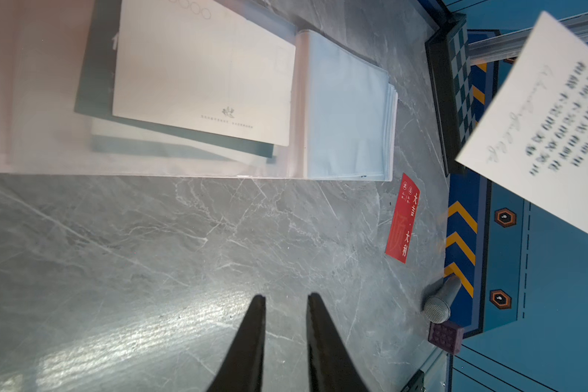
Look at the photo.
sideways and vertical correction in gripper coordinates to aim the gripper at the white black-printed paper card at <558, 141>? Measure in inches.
Right: 7.1 in, then up: 1.1 in.
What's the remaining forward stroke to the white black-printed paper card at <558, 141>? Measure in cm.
9.1 cm.
